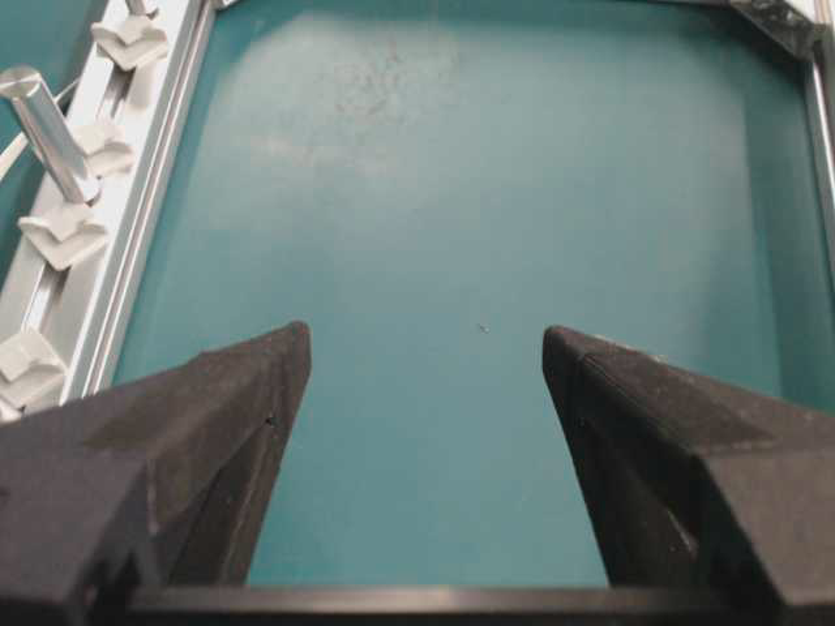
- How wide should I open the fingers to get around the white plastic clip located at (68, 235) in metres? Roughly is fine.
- roughly 0.02 metres
